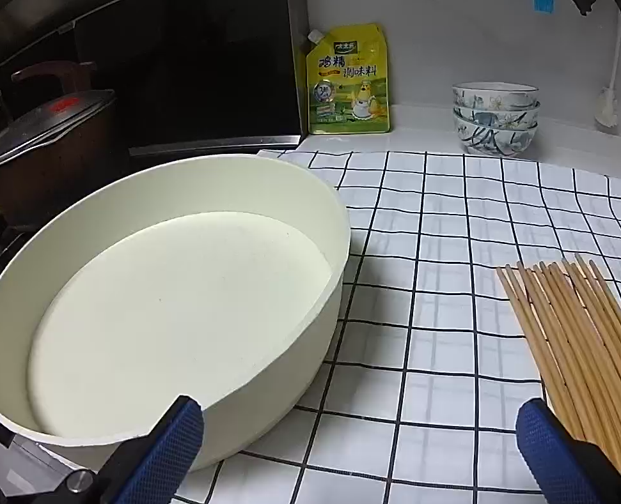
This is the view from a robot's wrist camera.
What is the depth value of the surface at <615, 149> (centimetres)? About 48 centimetres from the camera.
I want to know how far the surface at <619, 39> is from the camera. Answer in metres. About 0.38 metres.
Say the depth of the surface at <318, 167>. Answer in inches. Close to 19 inches.
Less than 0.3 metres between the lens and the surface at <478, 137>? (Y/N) N
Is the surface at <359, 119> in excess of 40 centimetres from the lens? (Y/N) Y
